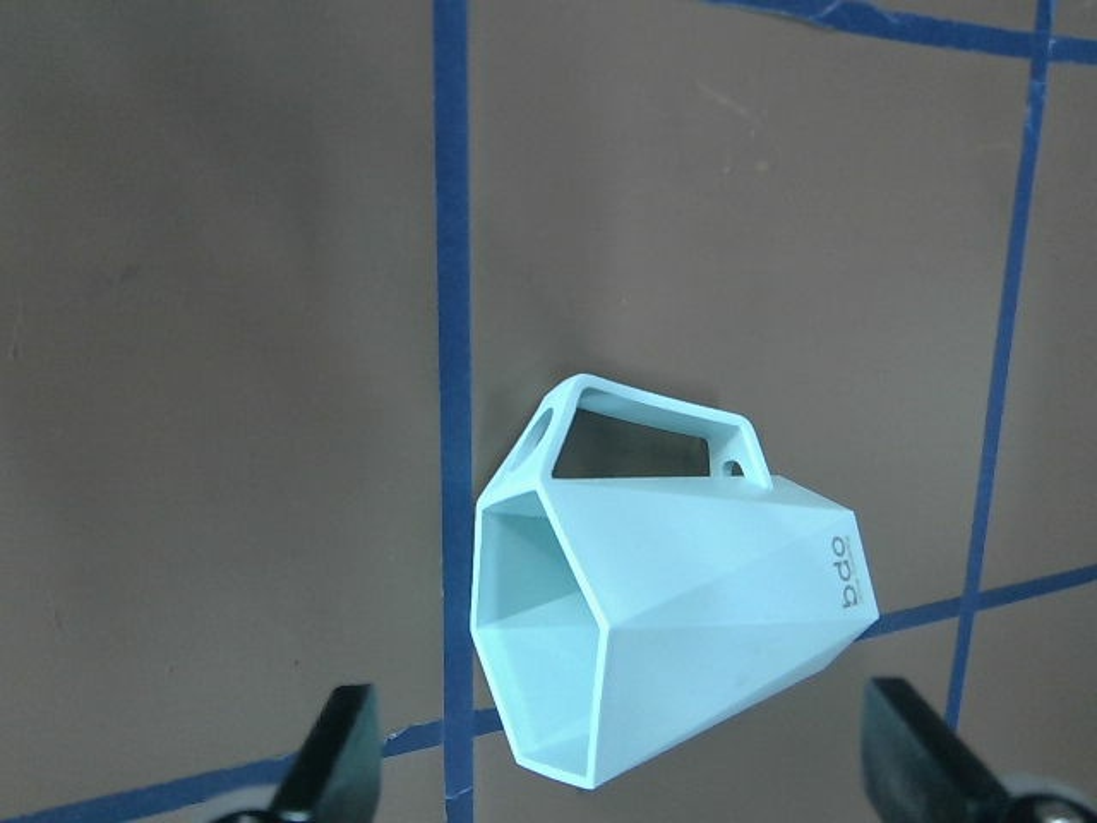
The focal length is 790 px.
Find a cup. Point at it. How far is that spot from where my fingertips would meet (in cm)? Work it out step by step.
Where the fingertips would meet: at (614, 699), depth ≈ 16.0 cm
Cup: at (669, 602), depth ≈ 19.8 cm
Forward = object depth - fingertip depth = 19.8 - 16.0 = 3.8 cm
Right of the fingertips ≈ 1.6 cm
Down from the fingertips ≈ -1.1 cm
Straight-line distance = √(forward² + right² + down²) = √(3.8² + 1.6² + (-1.1)²) = 4.3 cm
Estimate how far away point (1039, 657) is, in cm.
39.6
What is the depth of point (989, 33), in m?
0.301
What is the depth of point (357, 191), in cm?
21.7
